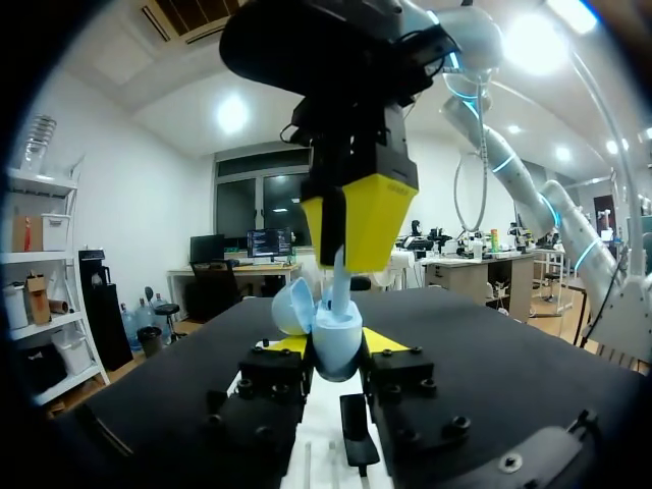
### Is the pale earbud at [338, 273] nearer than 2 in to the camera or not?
No.

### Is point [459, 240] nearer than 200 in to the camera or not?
Yes.

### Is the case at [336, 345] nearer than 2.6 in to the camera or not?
No.

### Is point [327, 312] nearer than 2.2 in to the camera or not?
No.

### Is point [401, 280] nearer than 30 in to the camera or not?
No.

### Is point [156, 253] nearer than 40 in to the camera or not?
No.

